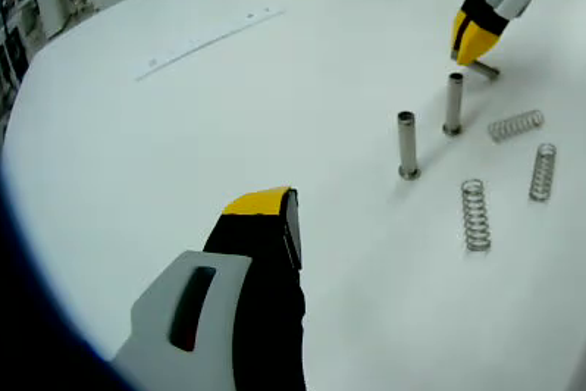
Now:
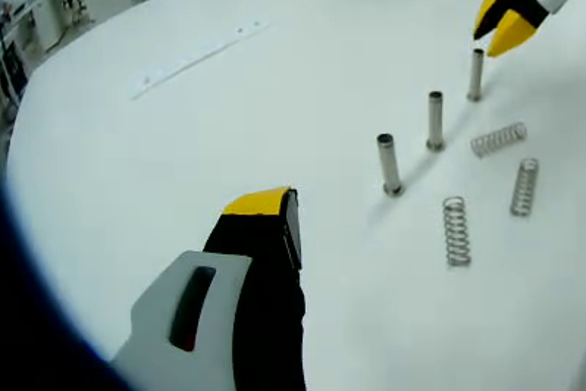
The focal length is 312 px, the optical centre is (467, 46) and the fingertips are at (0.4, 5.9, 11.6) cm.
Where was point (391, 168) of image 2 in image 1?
[409, 148]
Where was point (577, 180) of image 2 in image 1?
out of view
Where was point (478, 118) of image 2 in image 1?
[495, 104]
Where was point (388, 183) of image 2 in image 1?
[404, 165]
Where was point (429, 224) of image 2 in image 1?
[447, 208]
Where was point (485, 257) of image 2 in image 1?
[502, 244]
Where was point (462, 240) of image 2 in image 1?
[481, 224]
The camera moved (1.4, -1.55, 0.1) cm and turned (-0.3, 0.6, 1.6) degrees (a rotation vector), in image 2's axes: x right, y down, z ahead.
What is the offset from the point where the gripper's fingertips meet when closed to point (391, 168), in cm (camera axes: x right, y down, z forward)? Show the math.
Match in image 1: (409, 148)
Lens distortion: too large to triangulate
Estimated depth: about 20.3 cm
Right of the camera: about -5.4 cm
Down from the camera: about 8.6 cm
Offset = (right, down, depth) - fingertips = (-5.4, 8.6, 20.3) - (0.4, 5.9, 11.6) = (-5.8, 2.7, 8.7) cm
Between the fingers? no
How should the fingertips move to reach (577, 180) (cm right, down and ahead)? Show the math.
Match in image 1: out of view, so can't triangulate
Estimated depth: about 24.3 cm
Right of the camera: about 9.6 cm
Down from the camera: about 11.7 cm
Offset = (right, down, depth) - fingertips = (9.6, 11.7, 24.3) - (0.4, 5.9, 11.6) = (9.2, 5.8, 12.7) cm
Between the fingers? no
